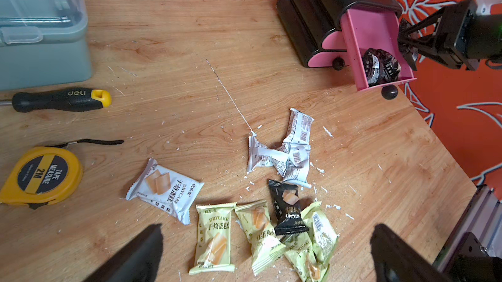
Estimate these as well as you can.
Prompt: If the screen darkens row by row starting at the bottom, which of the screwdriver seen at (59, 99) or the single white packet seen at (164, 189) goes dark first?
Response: the single white packet

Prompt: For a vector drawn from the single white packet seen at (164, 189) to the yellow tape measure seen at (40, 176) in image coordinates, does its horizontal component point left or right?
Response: left

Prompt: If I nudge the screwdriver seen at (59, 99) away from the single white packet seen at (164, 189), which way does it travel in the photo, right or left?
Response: left

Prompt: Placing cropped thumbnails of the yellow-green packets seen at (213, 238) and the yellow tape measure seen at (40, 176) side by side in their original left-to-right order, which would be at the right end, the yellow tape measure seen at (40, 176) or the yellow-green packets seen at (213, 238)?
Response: the yellow-green packets

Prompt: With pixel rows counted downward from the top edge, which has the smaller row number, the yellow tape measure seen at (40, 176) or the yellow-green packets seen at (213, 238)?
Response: the yellow tape measure

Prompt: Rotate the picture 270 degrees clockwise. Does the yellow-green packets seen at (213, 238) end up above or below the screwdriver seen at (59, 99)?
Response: above

